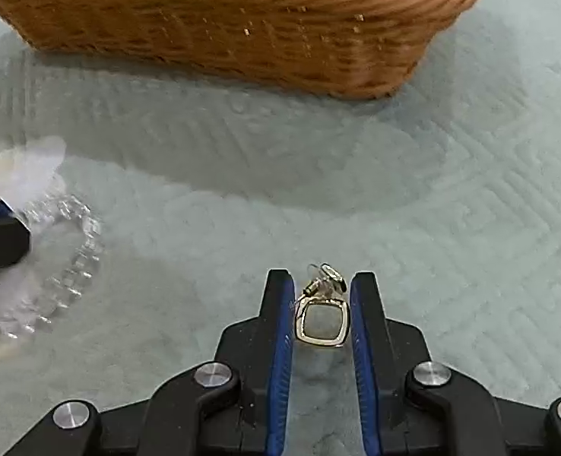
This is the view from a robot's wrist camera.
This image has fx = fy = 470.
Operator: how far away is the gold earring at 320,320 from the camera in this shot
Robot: approx. 130 mm
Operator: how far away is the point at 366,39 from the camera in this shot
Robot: approx. 161 mm
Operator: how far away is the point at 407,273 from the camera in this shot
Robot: approx. 145 mm
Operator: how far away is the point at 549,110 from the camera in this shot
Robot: approx. 193 mm
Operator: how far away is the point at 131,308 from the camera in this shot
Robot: approx. 143 mm
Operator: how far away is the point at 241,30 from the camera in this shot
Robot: approx. 181 mm
